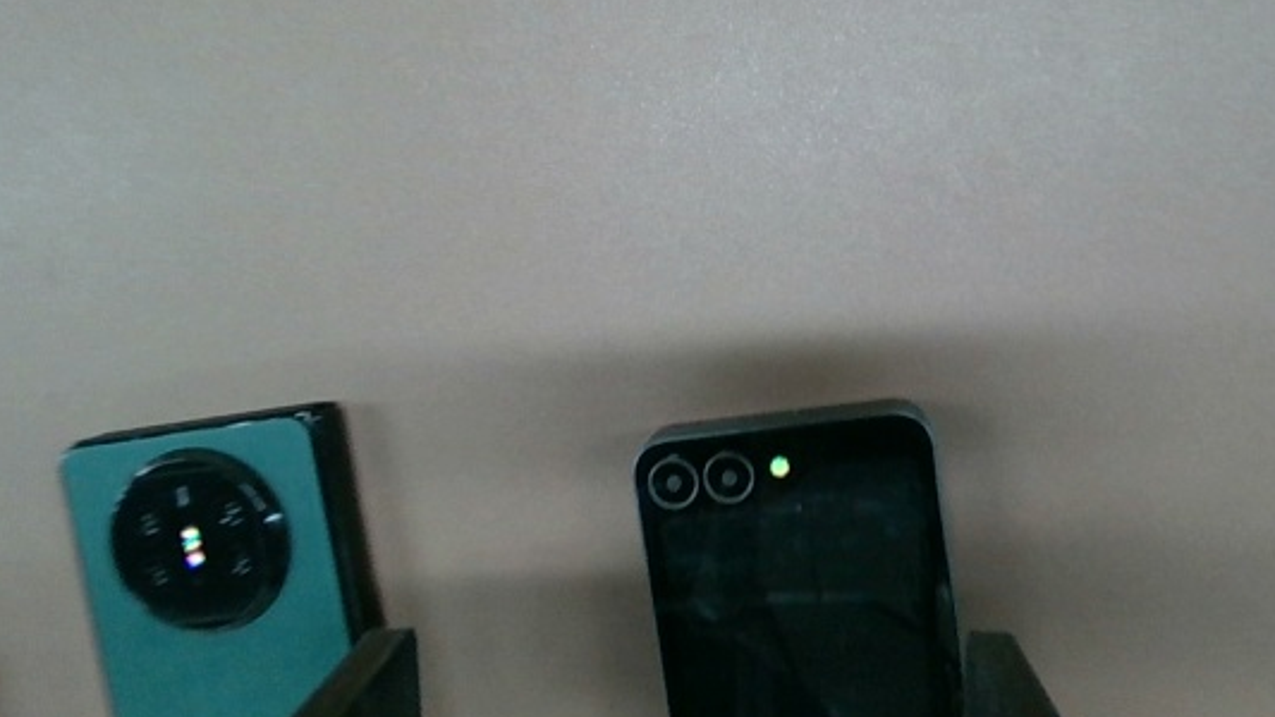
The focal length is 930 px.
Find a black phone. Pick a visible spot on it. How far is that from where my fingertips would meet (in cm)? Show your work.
Where the fingertips would meet: pixel (693, 652), depth ≈ 16.4 cm
Black phone: pixel (795, 541), depth ≈ 21.6 cm
Forward = object depth - fingertip depth = 21.6 - 16.4 = 5.2 cm
Right of the fingertips ≈ 2.1 cm
Down from the fingertips ≈ -0.6 cm
Total distance = sqrt(forward^2 + right^2 + down^2) = sqrt(5.2^2 + 2.1^2 + (-0.6)^2) = 5.6 cm
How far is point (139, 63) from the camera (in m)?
0.233
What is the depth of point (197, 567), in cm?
23.0
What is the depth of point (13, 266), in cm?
24.2
